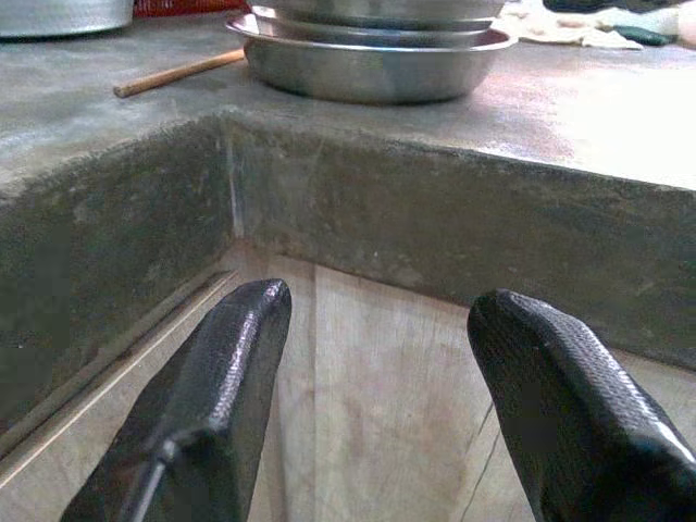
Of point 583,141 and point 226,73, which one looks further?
point 226,73

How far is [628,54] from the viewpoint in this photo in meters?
0.447

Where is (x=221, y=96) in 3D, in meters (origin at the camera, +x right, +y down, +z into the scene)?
(-0.069, -0.088, 0.234)

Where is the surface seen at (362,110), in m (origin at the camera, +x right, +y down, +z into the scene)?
(0.006, -0.076, 0.222)

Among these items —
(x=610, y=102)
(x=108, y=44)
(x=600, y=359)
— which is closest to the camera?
(x=600, y=359)

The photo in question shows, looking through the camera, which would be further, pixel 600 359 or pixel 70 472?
pixel 70 472

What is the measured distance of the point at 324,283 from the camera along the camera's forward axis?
0.889 feet

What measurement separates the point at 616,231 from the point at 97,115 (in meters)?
0.224

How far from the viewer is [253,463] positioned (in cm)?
7.3

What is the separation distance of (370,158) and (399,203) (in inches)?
0.96

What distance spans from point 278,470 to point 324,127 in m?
0.363

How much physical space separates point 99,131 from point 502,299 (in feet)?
0.563

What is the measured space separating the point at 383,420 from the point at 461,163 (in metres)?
0.224

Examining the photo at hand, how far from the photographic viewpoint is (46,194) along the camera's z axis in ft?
0.465

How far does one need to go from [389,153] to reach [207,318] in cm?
13.2

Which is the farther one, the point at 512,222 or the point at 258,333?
the point at 512,222

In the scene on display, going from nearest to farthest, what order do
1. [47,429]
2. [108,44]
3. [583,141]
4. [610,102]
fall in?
[47,429], [583,141], [610,102], [108,44]

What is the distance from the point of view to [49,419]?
16.8cm

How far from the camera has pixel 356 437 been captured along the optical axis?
0.364 m

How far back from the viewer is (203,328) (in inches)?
2.95

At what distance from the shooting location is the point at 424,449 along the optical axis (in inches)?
13.21

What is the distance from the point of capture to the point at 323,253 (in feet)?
0.769

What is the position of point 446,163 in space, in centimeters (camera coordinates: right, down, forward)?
(3.9, -4.1, 18.3)
